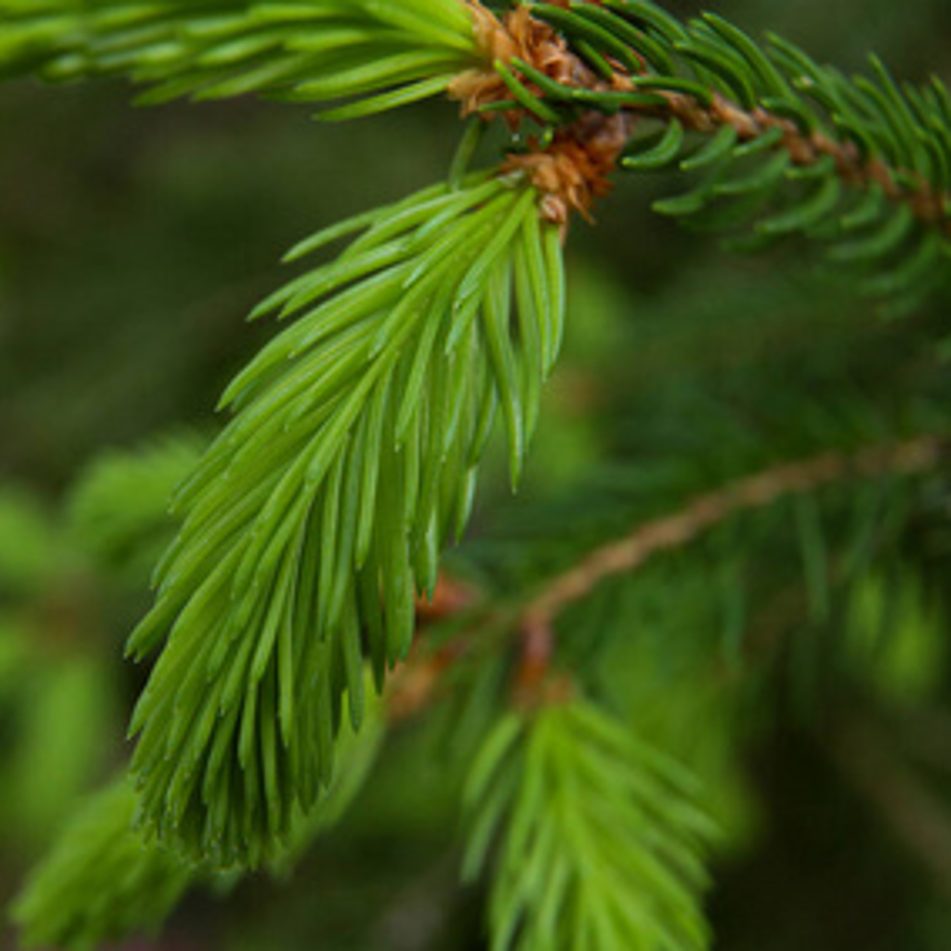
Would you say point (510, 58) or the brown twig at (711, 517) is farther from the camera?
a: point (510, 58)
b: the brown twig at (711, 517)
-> b
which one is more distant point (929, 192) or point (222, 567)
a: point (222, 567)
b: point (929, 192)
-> b
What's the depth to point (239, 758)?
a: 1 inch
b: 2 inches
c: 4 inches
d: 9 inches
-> c
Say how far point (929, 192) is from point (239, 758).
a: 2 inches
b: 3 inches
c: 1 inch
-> b
